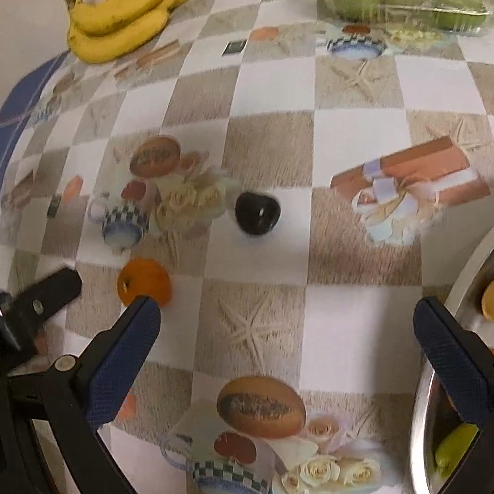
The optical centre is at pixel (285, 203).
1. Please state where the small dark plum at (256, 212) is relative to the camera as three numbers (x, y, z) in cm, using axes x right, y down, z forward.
-1.6, 0.0, 17.1
